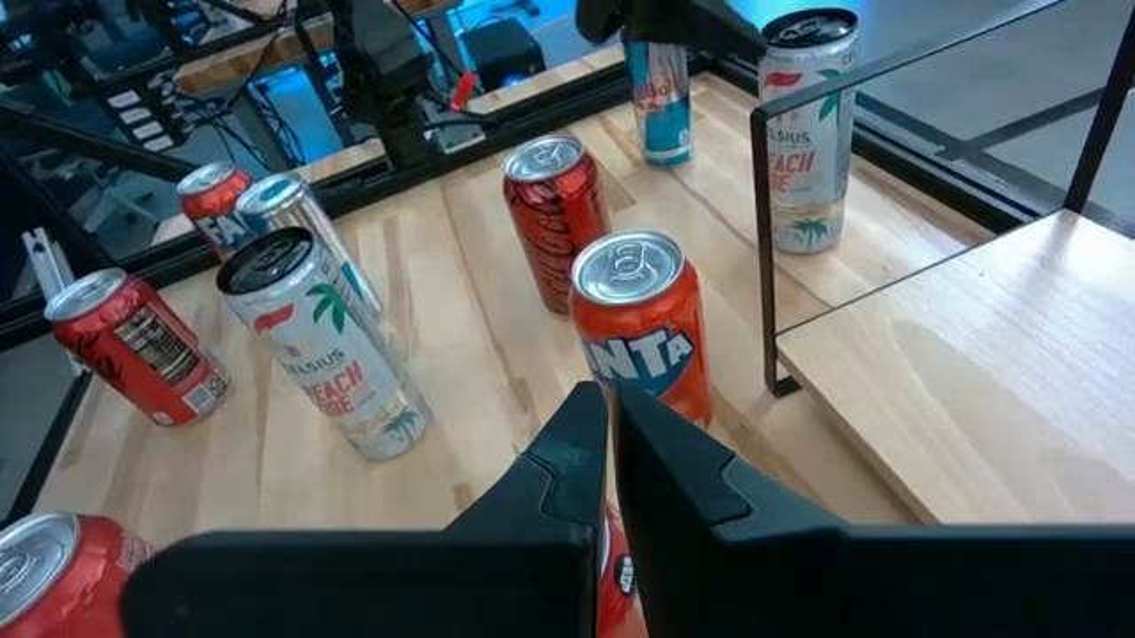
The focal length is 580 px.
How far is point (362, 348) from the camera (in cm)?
33.3
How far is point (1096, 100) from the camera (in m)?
1.761
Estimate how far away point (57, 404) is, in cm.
53.6
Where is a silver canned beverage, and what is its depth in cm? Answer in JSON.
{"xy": [293, 300], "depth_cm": 29.3}
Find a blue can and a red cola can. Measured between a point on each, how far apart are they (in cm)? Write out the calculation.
Blue can: pixel (657, 61), depth ~ 49.0 cm
Red cola can: pixel (554, 197), depth ~ 36.3 cm
Offset across the image ~ 16.6 cm
Depth offset = 49.0 - 36.3 = 12.7 cm
Straight-line distance = sqrt(offset across the image**2 + depth offset**2) = sqrt(16.6**2 + 12.7**2) = 20.9 cm
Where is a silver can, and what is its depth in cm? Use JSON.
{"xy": [277, 204], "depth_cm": 41.1}
